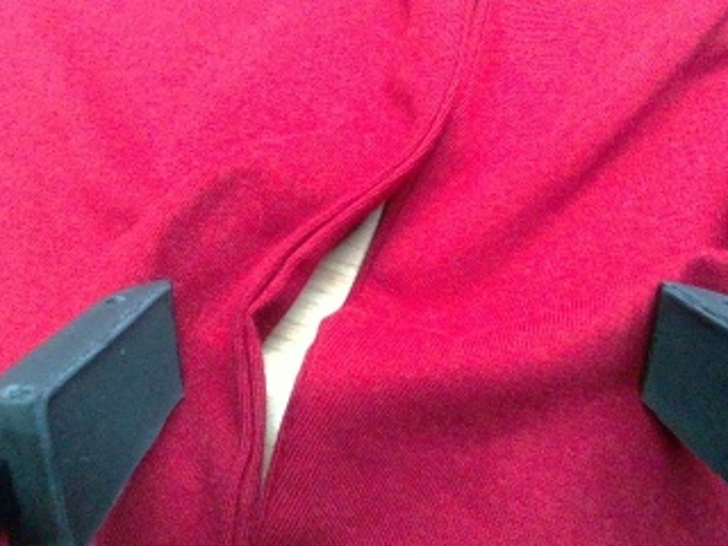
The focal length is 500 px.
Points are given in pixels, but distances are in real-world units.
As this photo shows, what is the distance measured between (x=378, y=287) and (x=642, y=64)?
76 mm

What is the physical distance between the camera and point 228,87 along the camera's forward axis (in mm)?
115

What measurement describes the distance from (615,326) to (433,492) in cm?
4.3

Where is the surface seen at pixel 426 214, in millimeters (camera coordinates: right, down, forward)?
(13, -12, 99)

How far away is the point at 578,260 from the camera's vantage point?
0.310 ft

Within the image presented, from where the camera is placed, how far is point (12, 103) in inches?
4.73

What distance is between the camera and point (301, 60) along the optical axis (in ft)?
0.397

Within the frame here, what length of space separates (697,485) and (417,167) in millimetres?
74

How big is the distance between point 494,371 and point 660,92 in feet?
0.242

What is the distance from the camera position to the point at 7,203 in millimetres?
103

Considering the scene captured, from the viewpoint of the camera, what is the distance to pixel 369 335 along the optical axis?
91mm

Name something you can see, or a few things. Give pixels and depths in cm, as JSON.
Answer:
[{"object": "shirt", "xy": [567, 228], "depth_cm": 9.8}]

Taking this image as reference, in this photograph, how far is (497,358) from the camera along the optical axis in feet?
0.278

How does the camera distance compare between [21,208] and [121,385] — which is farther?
[21,208]

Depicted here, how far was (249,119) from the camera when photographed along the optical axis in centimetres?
10.9

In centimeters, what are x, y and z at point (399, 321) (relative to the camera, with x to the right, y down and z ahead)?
(0.7, 0.9, 9.3)

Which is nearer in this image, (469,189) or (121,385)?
(121,385)
